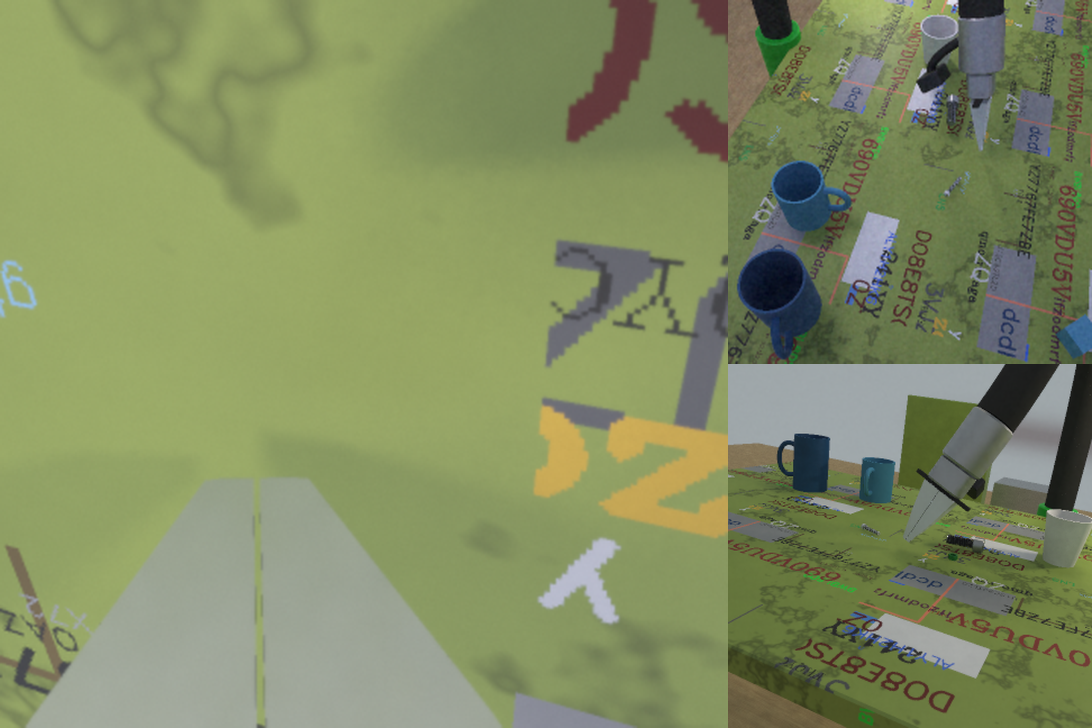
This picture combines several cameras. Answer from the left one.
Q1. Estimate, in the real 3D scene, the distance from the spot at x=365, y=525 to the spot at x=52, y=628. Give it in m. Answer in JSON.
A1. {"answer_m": 0.089}

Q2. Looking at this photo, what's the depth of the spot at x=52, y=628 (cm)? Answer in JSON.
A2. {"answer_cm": 20.3}

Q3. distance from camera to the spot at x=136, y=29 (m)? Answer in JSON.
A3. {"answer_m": 0.110}

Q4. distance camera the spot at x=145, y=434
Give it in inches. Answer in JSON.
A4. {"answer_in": 6.0}

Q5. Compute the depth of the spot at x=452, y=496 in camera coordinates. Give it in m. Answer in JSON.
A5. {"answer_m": 0.140}

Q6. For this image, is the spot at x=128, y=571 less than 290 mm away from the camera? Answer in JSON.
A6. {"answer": true}

